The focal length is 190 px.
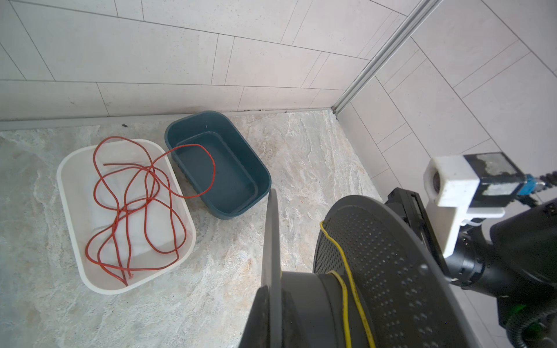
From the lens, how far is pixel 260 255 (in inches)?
17.84

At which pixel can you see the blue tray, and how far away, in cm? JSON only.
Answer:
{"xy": [238, 193], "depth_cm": 49.0}

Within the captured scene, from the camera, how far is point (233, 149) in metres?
0.523

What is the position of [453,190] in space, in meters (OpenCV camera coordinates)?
(0.139, 0.004, 0.146)

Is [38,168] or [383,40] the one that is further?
[383,40]

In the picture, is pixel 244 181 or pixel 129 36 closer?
pixel 129 36

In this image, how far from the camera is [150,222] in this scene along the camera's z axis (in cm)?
38.9

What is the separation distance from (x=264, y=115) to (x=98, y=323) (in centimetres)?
59.5

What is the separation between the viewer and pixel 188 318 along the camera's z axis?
35.5cm

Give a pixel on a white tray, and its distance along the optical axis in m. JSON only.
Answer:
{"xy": [64, 186], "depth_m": 0.313}

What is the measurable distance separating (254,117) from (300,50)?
0.215 meters

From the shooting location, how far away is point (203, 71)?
46.9 centimetres

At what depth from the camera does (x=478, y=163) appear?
0.475 ft

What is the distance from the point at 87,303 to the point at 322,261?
0.380 metres

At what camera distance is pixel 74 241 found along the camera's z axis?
28.9 centimetres

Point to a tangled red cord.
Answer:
[135,211]

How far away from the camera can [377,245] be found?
120 millimetres

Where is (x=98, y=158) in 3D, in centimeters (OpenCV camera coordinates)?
(-32.1, -4.8, 36.5)

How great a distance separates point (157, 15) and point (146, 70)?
107 mm

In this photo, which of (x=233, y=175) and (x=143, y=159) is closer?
(x=143, y=159)
